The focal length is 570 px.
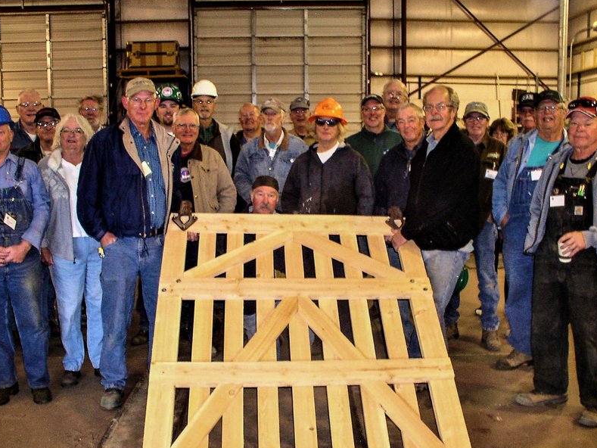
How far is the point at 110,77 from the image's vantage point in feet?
43.7

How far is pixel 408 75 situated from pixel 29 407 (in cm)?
1263

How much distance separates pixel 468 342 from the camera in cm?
549

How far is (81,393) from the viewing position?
4.22 metres

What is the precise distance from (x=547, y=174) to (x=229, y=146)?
316cm

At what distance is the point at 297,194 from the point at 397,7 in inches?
446

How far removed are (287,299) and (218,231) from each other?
69 centimetres

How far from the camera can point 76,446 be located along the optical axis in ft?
11.3

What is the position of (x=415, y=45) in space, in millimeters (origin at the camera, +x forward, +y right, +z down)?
(14433, 2958, -4532)

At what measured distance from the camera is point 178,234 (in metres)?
3.67

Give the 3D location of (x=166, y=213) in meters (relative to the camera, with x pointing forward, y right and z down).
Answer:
(4.00, -0.94, -0.07)

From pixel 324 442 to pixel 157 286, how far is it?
1.56 meters

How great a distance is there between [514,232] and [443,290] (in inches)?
38.2

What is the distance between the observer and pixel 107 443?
347 centimetres

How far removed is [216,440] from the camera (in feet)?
11.7

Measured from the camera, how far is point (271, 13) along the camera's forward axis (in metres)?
13.4

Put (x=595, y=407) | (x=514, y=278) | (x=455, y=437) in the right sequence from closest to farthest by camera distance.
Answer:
(x=455, y=437) → (x=595, y=407) → (x=514, y=278)

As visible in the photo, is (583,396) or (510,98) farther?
(510,98)

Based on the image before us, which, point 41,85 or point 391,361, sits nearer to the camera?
point 391,361

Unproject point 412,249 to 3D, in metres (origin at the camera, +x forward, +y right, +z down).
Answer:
(3.75, 0.75, 0.17)

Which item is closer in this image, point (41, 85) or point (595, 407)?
point (595, 407)

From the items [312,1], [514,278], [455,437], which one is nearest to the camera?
[455,437]

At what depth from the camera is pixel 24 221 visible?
3953 mm
